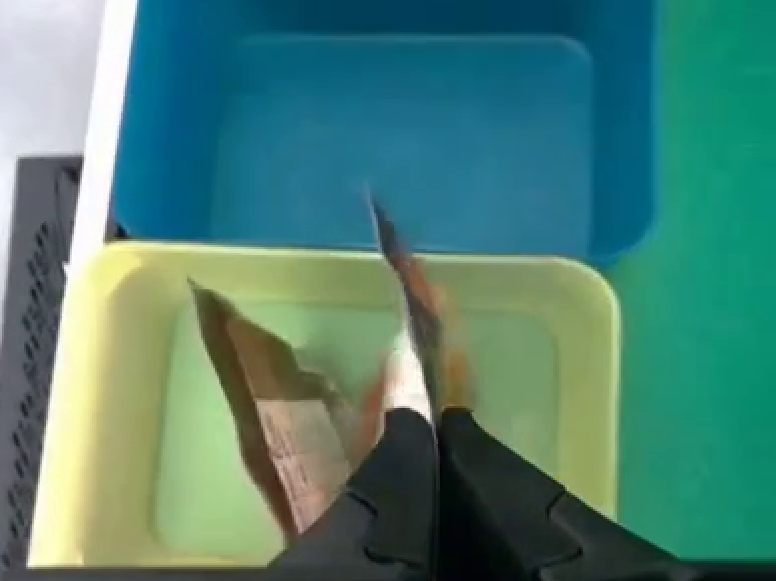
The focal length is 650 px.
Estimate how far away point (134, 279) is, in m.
0.24
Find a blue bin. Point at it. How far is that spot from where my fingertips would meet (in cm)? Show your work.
Where the fingertips would meet: at (428, 443), depth ≈ 11.0 cm
Blue bin: at (430, 84), depth ≈ 28.8 cm
Ahead = object depth - fingertip depth = 28.8 - 11.0 = 17.8 cm
Right of the fingertips ≈ 1.8 cm
Down from the fingertips ≈ -12.9 cm
Total distance = √(ahead² + right² + down²) = √(17.8² + 1.8² + (-12.9)²) = 22.1 cm
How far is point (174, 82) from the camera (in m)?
0.26
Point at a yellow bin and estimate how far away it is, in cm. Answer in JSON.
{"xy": [148, 500], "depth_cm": 26.3}
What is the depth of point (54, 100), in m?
1.24
